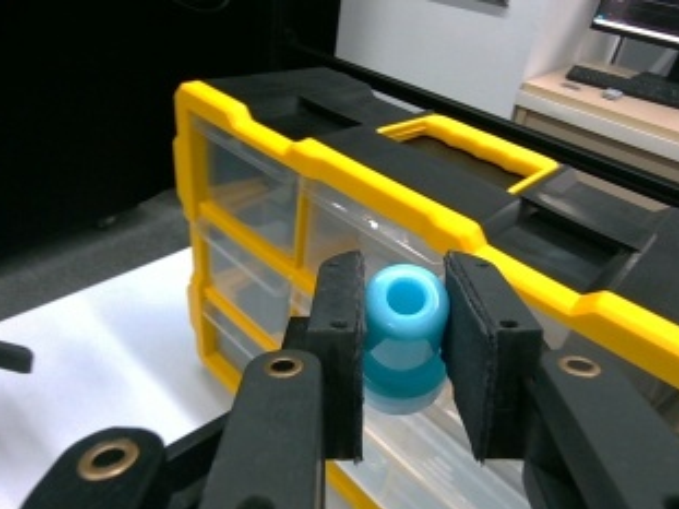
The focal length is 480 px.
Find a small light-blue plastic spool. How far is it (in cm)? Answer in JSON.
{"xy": [404, 333], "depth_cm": 9.5}
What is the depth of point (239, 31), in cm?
163.3
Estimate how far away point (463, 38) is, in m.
1.368
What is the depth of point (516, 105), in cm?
136.2
